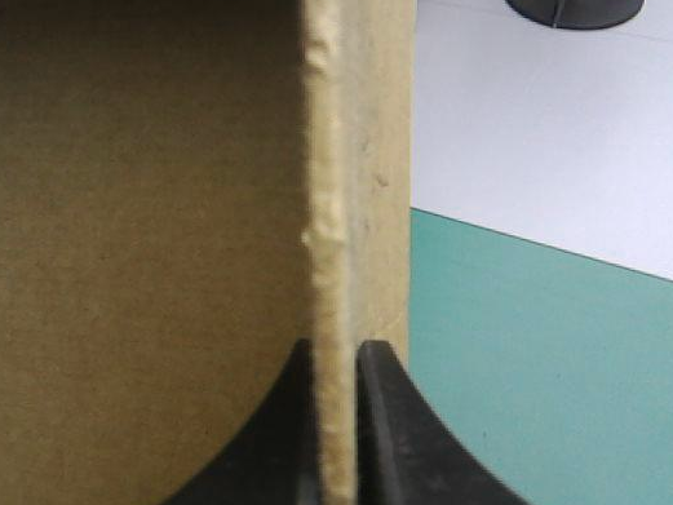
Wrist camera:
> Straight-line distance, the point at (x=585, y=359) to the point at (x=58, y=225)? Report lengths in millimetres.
About 486 mm, straight-line.
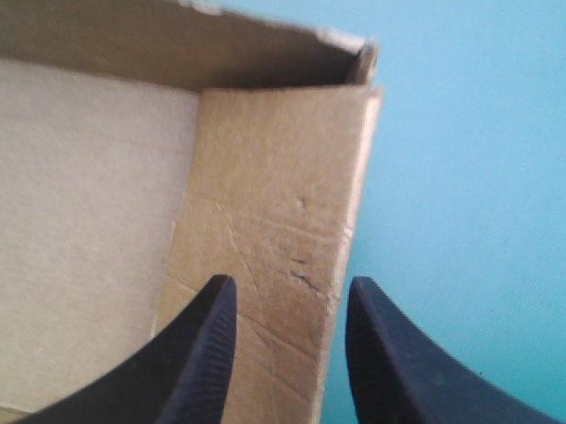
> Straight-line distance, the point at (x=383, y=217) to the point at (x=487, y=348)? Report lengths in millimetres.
About 86 mm, straight-line.
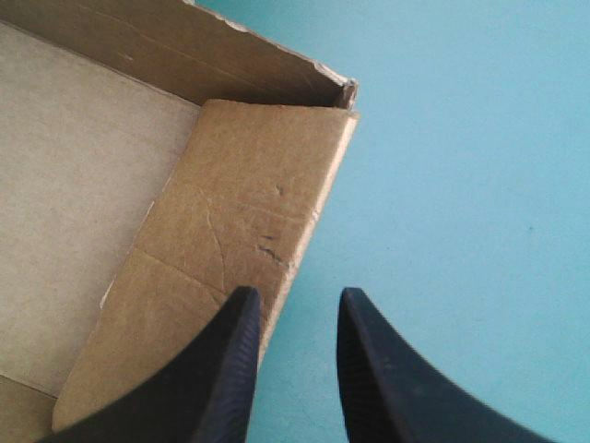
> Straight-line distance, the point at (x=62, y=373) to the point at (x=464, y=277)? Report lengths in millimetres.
About 239 mm, straight-line.
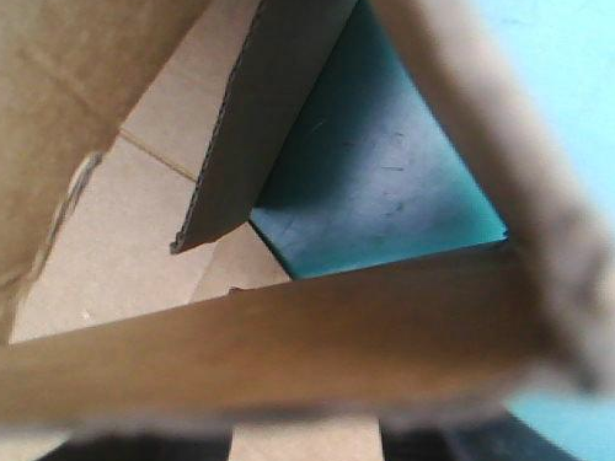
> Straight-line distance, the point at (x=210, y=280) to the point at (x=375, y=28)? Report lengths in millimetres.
About 116 mm, straight-line.
